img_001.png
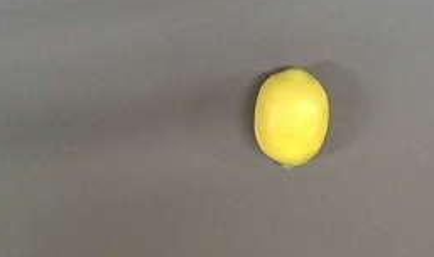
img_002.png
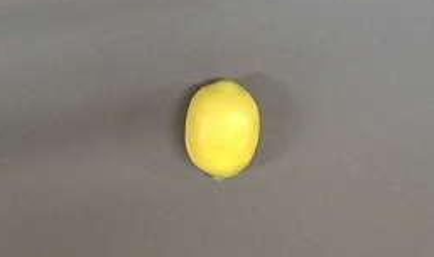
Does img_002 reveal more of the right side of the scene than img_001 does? Yes.
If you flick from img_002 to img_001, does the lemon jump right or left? Right.
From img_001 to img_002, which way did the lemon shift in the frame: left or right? Left.
